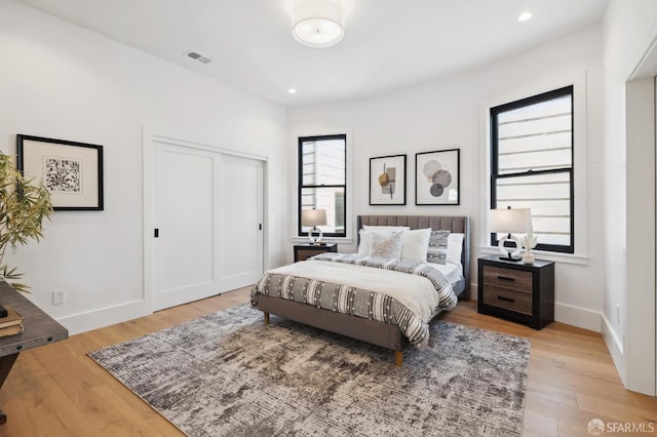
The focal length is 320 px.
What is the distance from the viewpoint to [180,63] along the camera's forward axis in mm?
3840

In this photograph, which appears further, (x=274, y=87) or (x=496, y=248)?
(x=274, y=87)

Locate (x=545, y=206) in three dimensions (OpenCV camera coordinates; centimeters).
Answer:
(242, -13, 352)

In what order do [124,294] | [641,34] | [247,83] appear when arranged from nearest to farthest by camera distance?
[641,34] < [124,294] < [247,83]

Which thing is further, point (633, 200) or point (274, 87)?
point (274, 87)

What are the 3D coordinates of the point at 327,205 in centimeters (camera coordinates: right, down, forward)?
(-1, -22, 532)

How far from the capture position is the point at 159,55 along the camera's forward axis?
144 inches

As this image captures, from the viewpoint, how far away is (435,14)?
2.88 m

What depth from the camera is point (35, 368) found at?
237cm

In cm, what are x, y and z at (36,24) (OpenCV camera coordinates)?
(-260, -173, 281)

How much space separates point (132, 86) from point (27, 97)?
933 millimetres

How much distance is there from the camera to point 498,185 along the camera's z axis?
3.94 metres

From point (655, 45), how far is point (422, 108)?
114 inches

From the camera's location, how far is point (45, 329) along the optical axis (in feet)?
4.60

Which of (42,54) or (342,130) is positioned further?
(342,130)

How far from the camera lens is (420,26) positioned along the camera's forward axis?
10.0ft

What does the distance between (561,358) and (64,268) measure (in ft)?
14.6

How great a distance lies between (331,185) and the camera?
5297 millimetres

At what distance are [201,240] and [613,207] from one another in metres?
4.42

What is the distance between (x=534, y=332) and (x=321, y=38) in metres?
3.38

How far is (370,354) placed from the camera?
2.59 metres

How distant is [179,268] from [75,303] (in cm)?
113

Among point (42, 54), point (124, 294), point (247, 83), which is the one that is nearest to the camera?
point (42, 54)
